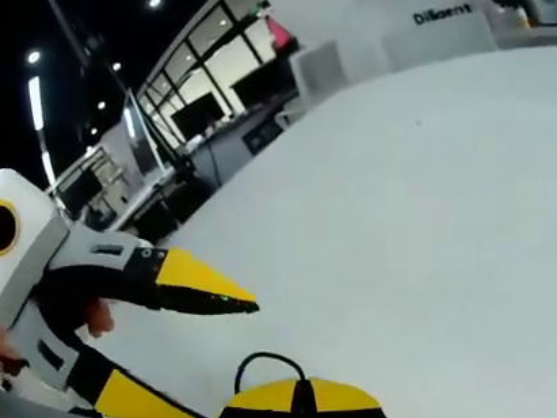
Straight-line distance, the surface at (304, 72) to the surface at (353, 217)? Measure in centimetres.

144.7 cm

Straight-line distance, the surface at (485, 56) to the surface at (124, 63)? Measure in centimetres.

468.2 cm

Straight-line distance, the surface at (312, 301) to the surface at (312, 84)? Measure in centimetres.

157.4 cm

